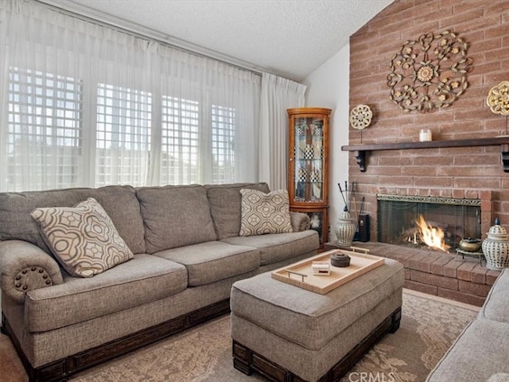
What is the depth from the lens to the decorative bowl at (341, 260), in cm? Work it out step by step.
Opposite edges: (330, 259), (351, 259)
Actual span across the view ≈ 13.1 cm
Apparent span = 351 - 330 = 21 px
Focal length ≈ 340 px
Depth = focal length × actual span / apparent span = 340 × 13.1 / 21 = 212.1 cm
